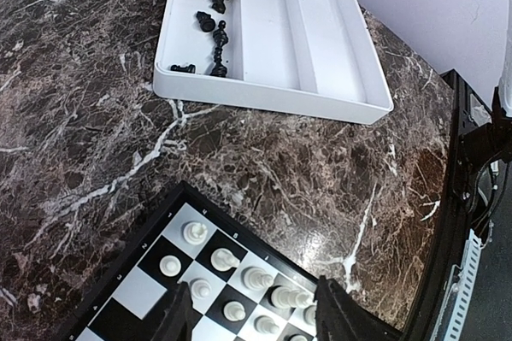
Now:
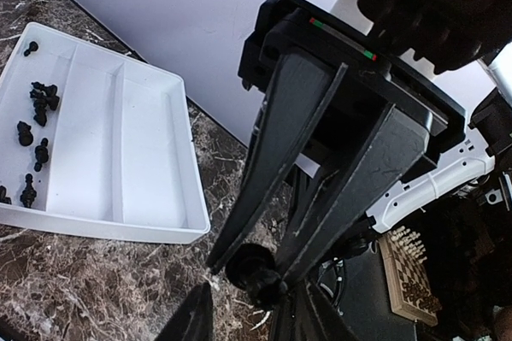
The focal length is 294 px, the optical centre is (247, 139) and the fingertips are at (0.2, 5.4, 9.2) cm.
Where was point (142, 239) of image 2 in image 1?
[332, 116]
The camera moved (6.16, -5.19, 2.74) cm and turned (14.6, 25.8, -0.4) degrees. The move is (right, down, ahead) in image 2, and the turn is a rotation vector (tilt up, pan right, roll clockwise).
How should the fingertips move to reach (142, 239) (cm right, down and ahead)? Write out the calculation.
Same point in image 1: (332, 116)
Lens distortion: too large to triangulate
Depth by eye ≈ 29.6 cm
Right of the camera ≈ -11.6 cm
Down from the camera ≈ 11.0 cm
From the fingertips = (right, down, depth) − fingertips = (-11.6, 11.0, 29.6) − (0.2, 5.4, 9.2) = (-11.8, 5.6, 20.4) cm
Between the fingers? no
